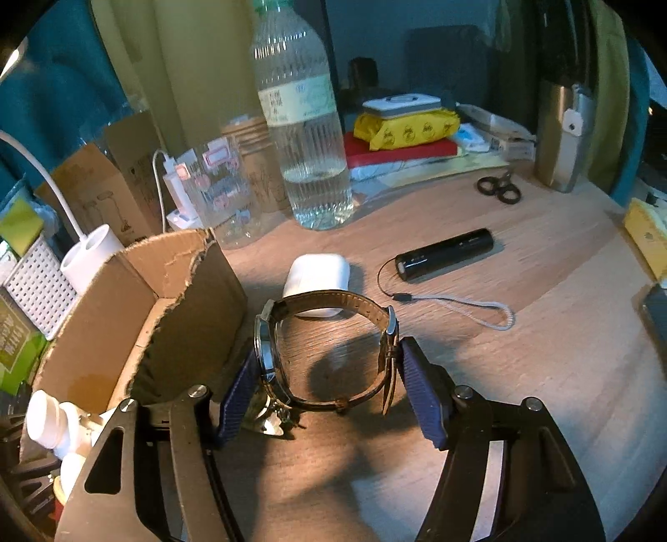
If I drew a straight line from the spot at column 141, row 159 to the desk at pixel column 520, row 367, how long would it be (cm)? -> 42.7 centimetres
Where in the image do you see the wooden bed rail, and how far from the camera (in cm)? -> Not in this picture
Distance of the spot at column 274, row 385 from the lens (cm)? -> 10.0 centimetres
